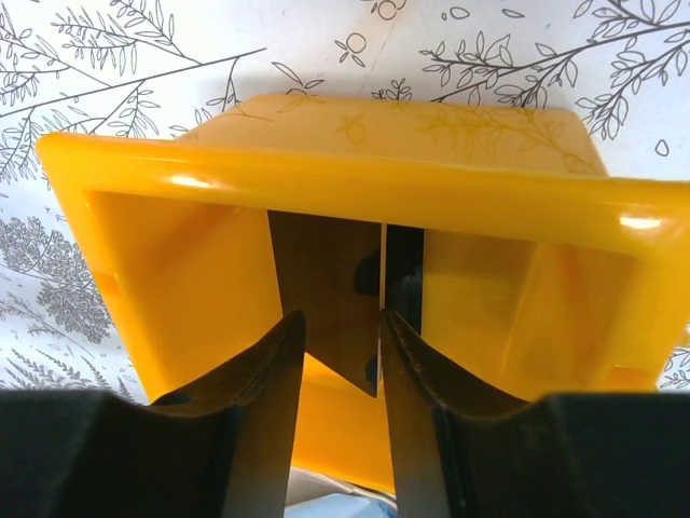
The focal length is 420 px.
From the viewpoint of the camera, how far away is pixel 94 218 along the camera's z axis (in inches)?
3.74

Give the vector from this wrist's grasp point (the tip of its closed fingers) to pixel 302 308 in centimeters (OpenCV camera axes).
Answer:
(-1.5, -0.3, 1.3)

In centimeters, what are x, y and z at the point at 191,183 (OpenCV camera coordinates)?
(-3.0, -1.5, 8.2)

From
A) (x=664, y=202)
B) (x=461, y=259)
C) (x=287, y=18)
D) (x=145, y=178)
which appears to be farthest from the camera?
(x=461, y=259)

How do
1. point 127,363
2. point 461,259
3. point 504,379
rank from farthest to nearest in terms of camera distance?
1. point 127,363
2. point 504,379
3. point 461,259

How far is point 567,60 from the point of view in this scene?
4.53 inches

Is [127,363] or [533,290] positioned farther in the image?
[127,363]

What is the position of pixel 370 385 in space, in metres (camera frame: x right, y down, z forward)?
(0.011, 0.052, 0.180)

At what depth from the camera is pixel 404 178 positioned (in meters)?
0.07

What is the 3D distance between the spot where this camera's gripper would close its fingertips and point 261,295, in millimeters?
38

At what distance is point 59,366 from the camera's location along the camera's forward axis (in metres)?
0.30

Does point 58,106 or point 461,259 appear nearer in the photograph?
point 461,259

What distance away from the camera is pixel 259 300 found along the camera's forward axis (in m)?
0.17

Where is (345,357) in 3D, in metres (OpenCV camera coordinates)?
(0.000, 0.038, 0.172)

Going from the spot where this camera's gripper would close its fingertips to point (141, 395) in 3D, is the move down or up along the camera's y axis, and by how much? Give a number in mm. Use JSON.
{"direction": "down", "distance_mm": 72}

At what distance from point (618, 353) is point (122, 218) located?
111 mm

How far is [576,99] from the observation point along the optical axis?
0.392ft

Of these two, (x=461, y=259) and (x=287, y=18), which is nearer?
(x=287, y=18)

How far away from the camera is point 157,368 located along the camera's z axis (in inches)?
4.93

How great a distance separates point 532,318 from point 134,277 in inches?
4.86

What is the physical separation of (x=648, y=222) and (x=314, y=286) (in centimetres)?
10.9

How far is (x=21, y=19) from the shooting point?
156 millimetres

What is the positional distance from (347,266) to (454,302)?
46mm

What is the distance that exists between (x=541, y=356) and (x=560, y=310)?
19 mm

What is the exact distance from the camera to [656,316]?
2.91 inches

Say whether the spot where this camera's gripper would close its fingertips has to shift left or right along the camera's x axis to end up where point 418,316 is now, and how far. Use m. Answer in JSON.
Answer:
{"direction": "right", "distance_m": 0.029}

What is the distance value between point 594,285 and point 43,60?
0.20 metres
